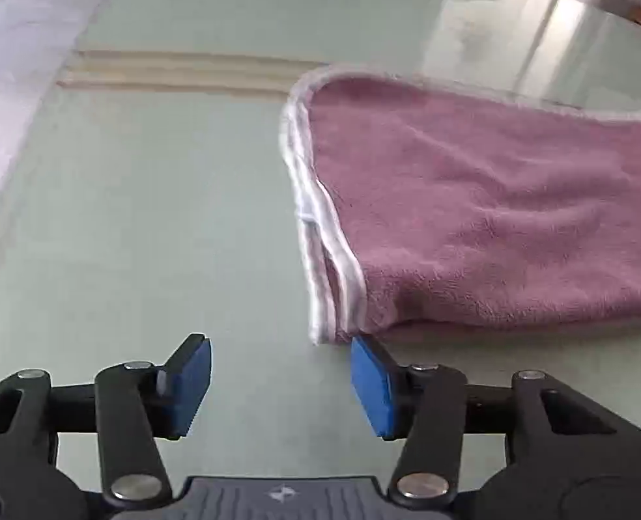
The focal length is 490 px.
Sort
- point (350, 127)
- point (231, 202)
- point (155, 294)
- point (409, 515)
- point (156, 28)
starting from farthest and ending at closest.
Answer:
1. point (156, 28)
2. point (350, 127)
3. point (231, 202)
4. point (155, 294)
5. point (409, 515)

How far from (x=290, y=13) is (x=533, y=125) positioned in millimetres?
189

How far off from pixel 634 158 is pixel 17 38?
146.2 centimetres

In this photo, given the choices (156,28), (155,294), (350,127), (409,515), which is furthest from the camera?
(156,28)

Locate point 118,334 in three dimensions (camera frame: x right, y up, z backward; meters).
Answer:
(-0.069, -0.027, -0.158)

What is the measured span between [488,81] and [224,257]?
0.760 ft

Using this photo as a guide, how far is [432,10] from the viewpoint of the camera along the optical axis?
37.4 centimetres

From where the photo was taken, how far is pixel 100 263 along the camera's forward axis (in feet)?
0.569

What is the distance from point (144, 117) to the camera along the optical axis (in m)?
0.228

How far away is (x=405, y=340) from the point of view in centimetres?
18.1

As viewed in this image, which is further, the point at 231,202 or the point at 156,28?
the point at 156,28

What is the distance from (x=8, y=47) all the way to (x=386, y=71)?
4.192 ft

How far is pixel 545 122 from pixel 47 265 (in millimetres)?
281

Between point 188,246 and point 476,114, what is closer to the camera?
point 188,246

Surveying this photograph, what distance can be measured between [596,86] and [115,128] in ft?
1.222

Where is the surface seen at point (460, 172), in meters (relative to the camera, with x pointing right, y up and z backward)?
(0.068, 0.042, -0.227)

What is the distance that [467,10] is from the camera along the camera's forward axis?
39.1 cm

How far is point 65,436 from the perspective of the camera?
12.9 cm

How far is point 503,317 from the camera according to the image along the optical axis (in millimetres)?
183

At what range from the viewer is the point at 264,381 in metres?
0.158

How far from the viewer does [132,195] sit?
7.72 inches

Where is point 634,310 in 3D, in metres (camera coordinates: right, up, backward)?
(0.152, -0.027, -0.200)

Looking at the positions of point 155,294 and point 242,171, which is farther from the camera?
point 242,171
